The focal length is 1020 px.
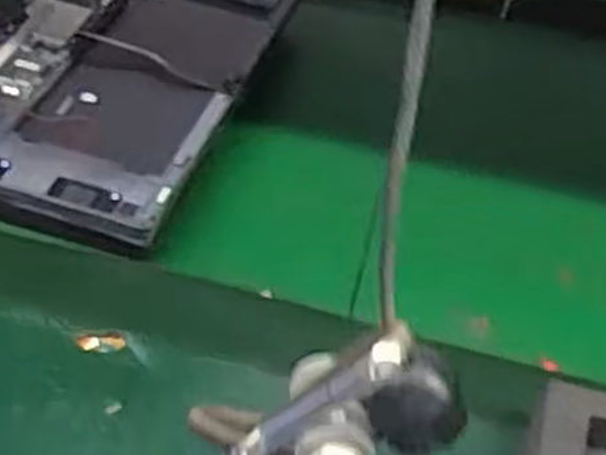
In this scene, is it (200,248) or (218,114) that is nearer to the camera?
(200,248)

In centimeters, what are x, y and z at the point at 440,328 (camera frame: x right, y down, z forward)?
(7.0, 5.2, 52.1)

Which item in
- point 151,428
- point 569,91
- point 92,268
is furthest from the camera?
point 569,91

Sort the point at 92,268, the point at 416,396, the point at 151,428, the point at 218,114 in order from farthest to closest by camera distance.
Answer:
the point at 218,114, the point at 92,268, the point at 151,428, the point at 416,396

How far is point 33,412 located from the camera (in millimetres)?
458

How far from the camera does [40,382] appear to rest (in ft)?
1.542

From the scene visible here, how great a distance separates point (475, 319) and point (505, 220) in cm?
6.6

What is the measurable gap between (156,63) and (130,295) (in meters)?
0.163

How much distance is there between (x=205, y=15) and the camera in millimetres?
648

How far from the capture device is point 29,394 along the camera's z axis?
464 millimetres

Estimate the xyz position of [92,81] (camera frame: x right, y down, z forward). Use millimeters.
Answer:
(-123, -85, 592)

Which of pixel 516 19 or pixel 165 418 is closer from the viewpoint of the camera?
pixel 165 418

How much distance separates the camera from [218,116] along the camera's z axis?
58.6 cm

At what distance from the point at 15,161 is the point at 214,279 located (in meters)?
0.125

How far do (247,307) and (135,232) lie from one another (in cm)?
6.7

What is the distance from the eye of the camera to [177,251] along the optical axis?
20.81 inches

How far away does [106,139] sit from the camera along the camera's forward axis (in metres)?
0.555

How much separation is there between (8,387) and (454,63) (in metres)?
0.393

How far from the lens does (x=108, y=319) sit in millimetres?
499

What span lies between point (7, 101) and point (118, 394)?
0.646 feet

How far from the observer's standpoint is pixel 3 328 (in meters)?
0.489

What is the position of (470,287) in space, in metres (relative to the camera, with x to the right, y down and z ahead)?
(0.088, 0.032, 0.536)

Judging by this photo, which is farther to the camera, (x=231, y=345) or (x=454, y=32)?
(x=454, y=32)
